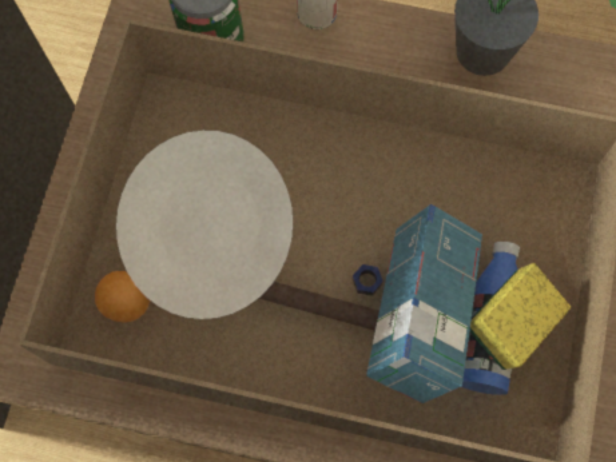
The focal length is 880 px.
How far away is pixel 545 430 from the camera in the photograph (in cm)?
100.7

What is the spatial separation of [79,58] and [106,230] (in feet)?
3.492

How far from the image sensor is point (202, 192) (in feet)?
3.346

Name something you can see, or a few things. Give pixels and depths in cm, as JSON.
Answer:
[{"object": "plate", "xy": [205, 224], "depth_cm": 101.6}, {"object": "nut", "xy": [370, 271], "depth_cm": 105.9}, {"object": "sponge", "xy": [519, 317], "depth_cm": 95.7}]

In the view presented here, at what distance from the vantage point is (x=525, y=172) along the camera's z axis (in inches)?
43.72

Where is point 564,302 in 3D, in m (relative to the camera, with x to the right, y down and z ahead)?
(0.287, 0.080, 0.985)

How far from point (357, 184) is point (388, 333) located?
0.240 metres

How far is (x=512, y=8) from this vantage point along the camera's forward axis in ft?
3.557

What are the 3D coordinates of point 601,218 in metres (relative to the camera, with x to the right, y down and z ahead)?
(0.344, -0.015, 1.030)

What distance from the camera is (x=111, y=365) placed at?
921mm

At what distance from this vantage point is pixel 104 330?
105.3cm

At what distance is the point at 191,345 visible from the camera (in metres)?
1.045

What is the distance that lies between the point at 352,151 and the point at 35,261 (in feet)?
1.358

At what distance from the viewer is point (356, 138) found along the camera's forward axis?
1129 millimetres
